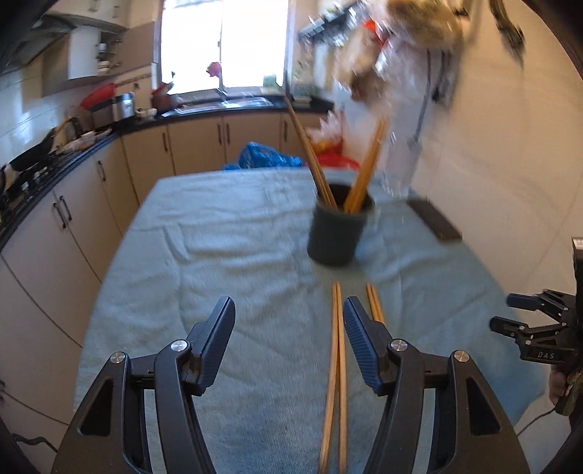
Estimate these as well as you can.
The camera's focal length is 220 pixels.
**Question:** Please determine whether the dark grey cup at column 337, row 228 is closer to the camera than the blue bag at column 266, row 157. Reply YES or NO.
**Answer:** YES

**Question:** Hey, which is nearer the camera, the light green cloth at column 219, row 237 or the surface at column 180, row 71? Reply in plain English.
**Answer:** Out of the light green cloth at column 219, row 237 and the surface at column 180, row 71, closest to the camera is the light green cloth at column 219, row 237.

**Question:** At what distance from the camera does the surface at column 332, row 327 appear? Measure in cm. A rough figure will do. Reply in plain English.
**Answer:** The depth of the surface at column 332, row 327 is 25 centimeters.

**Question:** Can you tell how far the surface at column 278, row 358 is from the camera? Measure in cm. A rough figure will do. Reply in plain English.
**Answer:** From where the picture was taken, the surface at column 278, row 358 is about 22 centimeters away.

